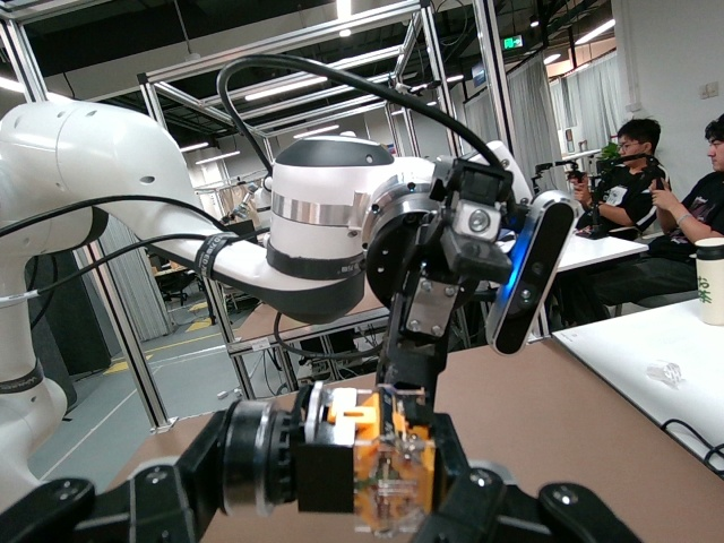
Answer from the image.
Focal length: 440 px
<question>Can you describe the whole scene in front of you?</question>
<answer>I see an indoor workspace with a large white robot arm reaching over a brown tabletop, with black cables and a camera-like device with a blue light attached near its end. Metal frames, curtains and ceiling lights fill the background, and people in dark shirts are seated to the right. Black gripper parts and a clear and orange mechanism are close to me at the bottom.</answer>
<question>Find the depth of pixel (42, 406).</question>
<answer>~62.5 cm.</answer>
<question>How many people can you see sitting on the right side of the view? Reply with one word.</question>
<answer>Two</answer>
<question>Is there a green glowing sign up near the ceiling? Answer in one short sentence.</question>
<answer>Yes, a green sign is lit up near the ceiling.</answer>
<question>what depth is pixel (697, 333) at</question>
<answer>~107.4 cm.</answer>
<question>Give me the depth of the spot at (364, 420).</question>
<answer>~13.3 cm.</answer>
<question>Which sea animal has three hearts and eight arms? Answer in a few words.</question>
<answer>An octopus.</answer>
